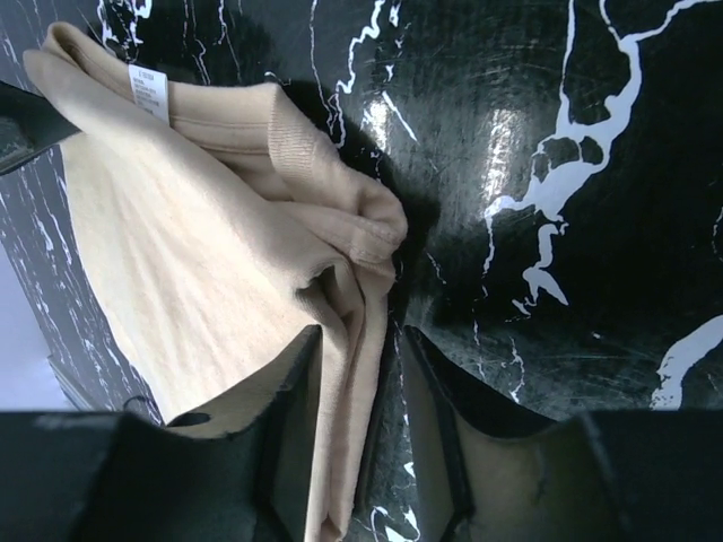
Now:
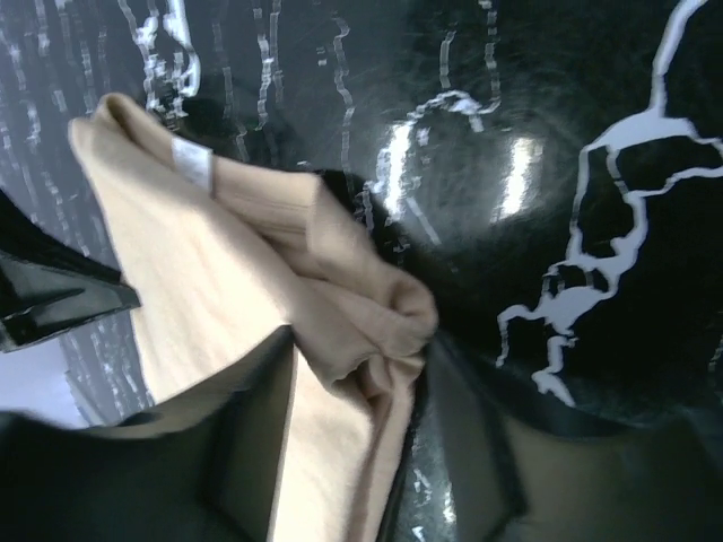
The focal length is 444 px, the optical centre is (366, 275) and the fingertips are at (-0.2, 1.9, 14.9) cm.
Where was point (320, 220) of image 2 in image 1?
[278, 130]
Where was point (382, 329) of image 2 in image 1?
[348, 236]
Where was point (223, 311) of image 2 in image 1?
[189, 248]
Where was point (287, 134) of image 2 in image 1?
[249, 44]
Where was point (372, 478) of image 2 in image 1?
[350, 407]
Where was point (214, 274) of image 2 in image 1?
[177, 209]
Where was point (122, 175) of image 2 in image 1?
[79, 108]
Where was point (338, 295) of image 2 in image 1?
[302, 210]
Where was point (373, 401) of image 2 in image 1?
[346, 320]
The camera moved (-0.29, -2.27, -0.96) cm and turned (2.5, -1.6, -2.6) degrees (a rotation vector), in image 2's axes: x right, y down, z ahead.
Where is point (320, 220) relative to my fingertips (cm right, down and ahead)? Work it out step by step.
Match in image 1: (278, 130)
Lens distortion: small
With the camera's turn undone = (278, 130) rotated by (-2.5, 1.6, 2.6) degrees = (298, 148)
Shift in y = 148 - 220 = -72 px
Pixels from centre = 148 - 275 = -127 px
Depth = (focal length * move down - pixels from centre * move ahead) / shift = (444 * (-2.27) - (-127) * (-0.96)) / (-72) = (-1007.88 - 121.92) / (-72) = -1129.8 / (-72) = 15.7 cm
Right of the camera = (x - centre x) * depth / focal length = (320 - 366) * 15.7 / 444 = -1.6 cm
Down from the camera = (y - centre y) * depth / focal length = (220 - 275) * 15.7 / 444 = -1.9 cm
Offset = (right, down, depth) - fingertips = (-1.6, -1.9, 15.7) - (-0.2, 1.9, 14.9) = (-1.4, -3.8, 0.8) cm
Between the fingers? no
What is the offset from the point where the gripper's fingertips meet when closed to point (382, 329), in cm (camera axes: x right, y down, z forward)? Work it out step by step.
Match in image 1: (348, 236)
Lens distortion: small
With the camera's turn undone = (348, 236) rotated by (-2.5, 1.6, 2.6) degrees = (362, 255)
Shift in y = 255 - 329 = -74 px
Pixels from centre = 255 - 275 = -20 px
Depth = (focal length * move down - pixels from centre * move ahead) / shift = (444 * (-2.27) - (-20) * (-0.96)) / (-74) = (-1007.88 - 19.2) / (-74) = -1027.08 / (-74) = 13.9 cm
Right of the camera = (x - centre x) * depth / focal length = (382 - 366) * 13.9 / 444 = 0.5 cm
Down from the camera = (y - centre y) * depth / focal length = (329 - 275) * 13.9 / 444 = 1.7 cm
Offset = (right, down, depth) - fingertips = (0.5, 1.7, 13.9) - (-0.2, 1.9, 14.9) = (0.7, -0.2, -1.0) cm
Between the fingers? yes
